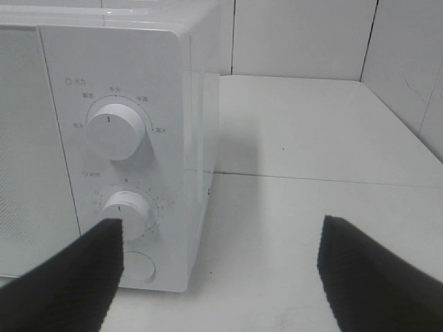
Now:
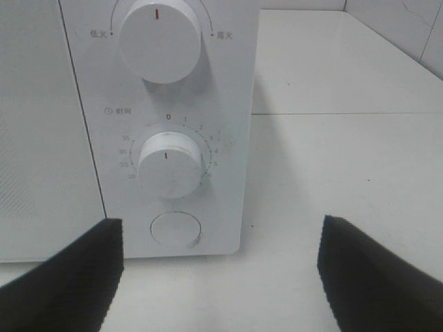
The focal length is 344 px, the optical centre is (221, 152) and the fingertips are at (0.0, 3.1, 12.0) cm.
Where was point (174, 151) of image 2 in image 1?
[124, 205]
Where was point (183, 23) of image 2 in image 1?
[124, 125]
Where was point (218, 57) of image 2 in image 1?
[157, 143]
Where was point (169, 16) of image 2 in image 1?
[116, 120]
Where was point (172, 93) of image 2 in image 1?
[127, 164]
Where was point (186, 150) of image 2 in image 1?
[134, 205]
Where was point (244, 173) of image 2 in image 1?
[184, 226]
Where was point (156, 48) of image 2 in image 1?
[108, 138]
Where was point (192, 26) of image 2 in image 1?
[130, 126]
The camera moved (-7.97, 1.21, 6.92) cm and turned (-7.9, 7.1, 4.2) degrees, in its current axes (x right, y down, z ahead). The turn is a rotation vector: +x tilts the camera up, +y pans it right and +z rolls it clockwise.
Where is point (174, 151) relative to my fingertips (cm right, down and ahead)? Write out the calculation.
Same point in image 1: (124, 205)
Lens distortion: small
Without the rotation = (124, 205) rotated by (7.9, -7.1, -4.2) degrees = (80, 167)
Parallax in x = 80 − 174 = -94 px
Pixels from centre = 80 − 221 = -141 px
Depth = (focal length × move right − pixels from centre × move ahead) / parallax = (344 × (-7.97) − (-141) × 6.92) / (-94) = (-2741.68 − (-975.72)) / (-94) = -1765.96 / (-94) = 18.8 cm
Right of the camera = (x − centre x) × depth / focal length = (174 − 221) × 18.8 / 344 = -2.6 cm
Down from the camera = (y − centre y) × depth / focal length = (151 − 152) × 18.8 / 344 = -0.1 cm
From the fingertips = (right, down, depth) − fingertips = (-2.6, -0.1, 18.8) − (0.0, 3.1, 12.0) = (-2.6, -3.2, 6.8) cm
Between the fingers? no
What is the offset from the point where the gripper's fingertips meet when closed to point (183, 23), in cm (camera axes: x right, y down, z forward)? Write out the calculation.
Same point in image 1: (124, 125)
Lens distortion: small
Without the rotation = (124, 125) rotated by (7.9, -7.1, -4.2) degrees = (70, 83)
Parallax in x = 70 − 183 = -113 px
Pixels from centre = 70 − 221 = -151 px
Depth = (focal length × move right − pixels from centre × move ahead) / parallax = (344 × (-7.97) − (-151) × 6.92) / (-113) = (-2741.68 − (-1044.92)) / (-113) = -1696.76 / (-113) = 15.0 cm
Right of the camera = (x − centre x) × depth / focal length = (183 − 221) × 15.0 / 344 = -1.7 cm
Down from the camera = (y − centre y) × depth / focal length = (23 − 152) × 15.0 / 344 = -5.6 cm
From the fingertips = (right, down, depth) − fingertips = (-1.7, -5.6, 15.0) − (0.0, 3.1, 12.0) = (-1.7, -8.7, 3.0) cm
Between the fingers? no
